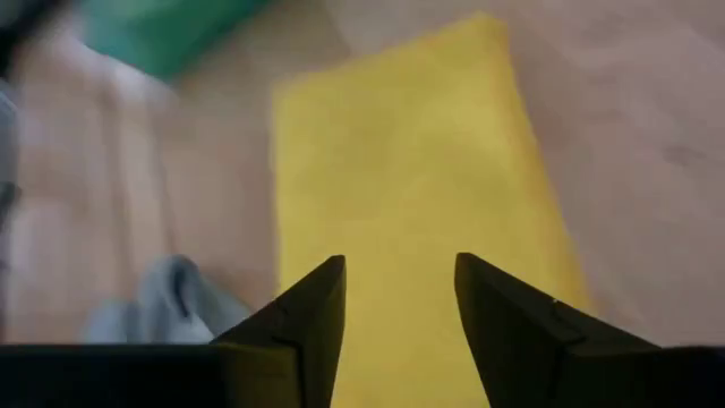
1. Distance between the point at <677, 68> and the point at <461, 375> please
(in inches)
6.8 inches.
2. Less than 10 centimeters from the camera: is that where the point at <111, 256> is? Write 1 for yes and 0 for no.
0
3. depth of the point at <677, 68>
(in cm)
16.7 centimeters.
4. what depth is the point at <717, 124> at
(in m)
0.155 meters.
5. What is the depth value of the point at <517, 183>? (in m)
0.176 meters.
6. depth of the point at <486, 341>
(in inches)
3.3 inches.
